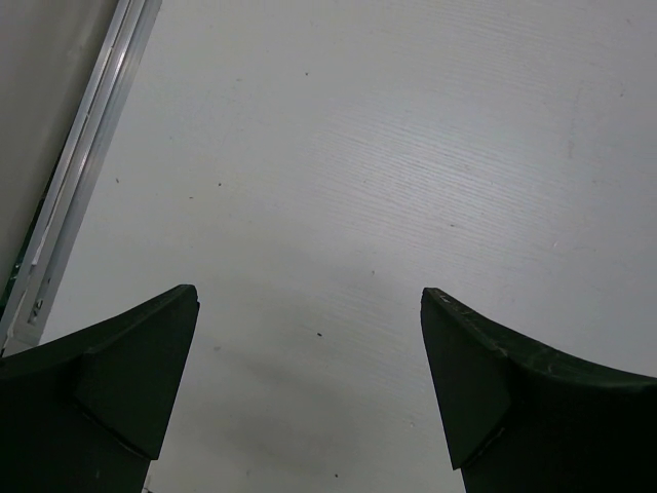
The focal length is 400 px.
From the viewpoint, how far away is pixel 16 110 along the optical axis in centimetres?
36.3

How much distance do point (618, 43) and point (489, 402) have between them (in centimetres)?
36.4

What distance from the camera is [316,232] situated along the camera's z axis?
1.096 feet

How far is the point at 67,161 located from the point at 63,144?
0.084ft

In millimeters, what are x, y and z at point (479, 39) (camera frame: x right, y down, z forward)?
(131, -173, 328)

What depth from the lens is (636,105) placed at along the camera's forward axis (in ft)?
1.032

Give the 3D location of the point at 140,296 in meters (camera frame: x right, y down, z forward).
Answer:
(-0.156, 0.040, 0.347)

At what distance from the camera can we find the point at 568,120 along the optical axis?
0.319 m

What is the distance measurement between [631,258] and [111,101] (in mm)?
470

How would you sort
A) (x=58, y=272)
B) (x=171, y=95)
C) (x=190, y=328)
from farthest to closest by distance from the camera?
1. (x=58, y=272)
2. (x=171, y=95)
3. (x=190, y=328)

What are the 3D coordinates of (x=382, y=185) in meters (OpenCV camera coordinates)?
(0.051, -0.053, 0.331)

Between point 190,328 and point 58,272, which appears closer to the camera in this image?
point 190,328

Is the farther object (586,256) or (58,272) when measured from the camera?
(58,272)

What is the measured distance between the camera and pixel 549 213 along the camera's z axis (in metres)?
0.317

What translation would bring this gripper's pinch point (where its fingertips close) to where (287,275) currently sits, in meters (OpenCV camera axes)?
(-0.022, 0.004, 0.186)

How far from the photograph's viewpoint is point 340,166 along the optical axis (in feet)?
1.097

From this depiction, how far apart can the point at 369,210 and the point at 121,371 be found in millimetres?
258

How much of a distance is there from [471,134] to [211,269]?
242mm

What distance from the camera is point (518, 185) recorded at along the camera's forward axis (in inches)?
12.62

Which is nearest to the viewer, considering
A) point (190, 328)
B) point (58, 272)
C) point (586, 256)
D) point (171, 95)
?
point (190, 328)

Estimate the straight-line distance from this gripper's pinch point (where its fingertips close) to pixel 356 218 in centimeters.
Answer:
19.0

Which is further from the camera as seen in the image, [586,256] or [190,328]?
[586,256]

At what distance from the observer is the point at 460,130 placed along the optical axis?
0.326m

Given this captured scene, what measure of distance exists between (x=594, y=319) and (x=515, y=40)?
232 mm

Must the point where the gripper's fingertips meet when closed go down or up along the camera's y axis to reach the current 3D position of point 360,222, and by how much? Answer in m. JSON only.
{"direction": "up", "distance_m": 0.040}

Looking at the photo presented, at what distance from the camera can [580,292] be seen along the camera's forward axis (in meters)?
0.313

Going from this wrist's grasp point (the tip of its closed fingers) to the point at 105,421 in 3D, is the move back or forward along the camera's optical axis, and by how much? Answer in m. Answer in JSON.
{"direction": "back", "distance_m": 0.060}
